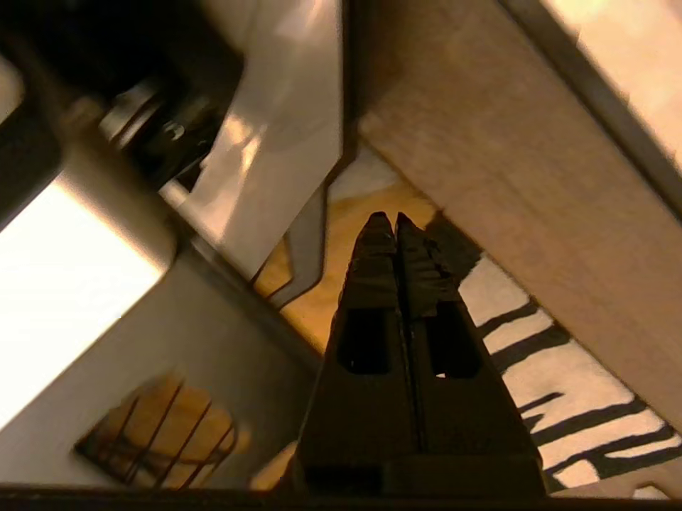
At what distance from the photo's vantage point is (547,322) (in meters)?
0.64

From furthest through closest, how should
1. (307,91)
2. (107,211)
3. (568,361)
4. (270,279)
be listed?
(568,361), (270,279), (307,91), (107,211)

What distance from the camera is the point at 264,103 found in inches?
11.98

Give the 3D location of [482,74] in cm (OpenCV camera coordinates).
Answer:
(15.5, -19.8, 49.4)

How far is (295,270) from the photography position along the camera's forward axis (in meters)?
0.40

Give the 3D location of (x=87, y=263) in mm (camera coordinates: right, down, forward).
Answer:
(-90, 3, 163)

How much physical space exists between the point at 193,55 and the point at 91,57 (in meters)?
0.10

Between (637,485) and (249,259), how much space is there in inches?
31.32

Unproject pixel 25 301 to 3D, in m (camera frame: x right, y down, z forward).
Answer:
(-0.115, 0.017, 0.167)

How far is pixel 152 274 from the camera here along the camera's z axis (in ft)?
0.54

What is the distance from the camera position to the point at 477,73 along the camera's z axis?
0.49 m

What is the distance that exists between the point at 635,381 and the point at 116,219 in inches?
29.10

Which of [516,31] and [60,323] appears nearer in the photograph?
[60,323]

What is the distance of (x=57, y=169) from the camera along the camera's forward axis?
0.15 m

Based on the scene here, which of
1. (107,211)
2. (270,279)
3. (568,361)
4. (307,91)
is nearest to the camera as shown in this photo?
(107,211)

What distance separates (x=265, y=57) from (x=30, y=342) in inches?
8.02

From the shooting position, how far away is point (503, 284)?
62.9 cm

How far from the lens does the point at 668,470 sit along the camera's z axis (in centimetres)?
73.1

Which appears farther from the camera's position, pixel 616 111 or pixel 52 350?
pixel 616 111

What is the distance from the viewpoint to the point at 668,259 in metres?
0.55

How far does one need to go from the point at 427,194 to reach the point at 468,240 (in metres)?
0.09

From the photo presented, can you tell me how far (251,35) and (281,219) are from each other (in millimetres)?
137

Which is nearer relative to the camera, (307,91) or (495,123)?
(307,91)
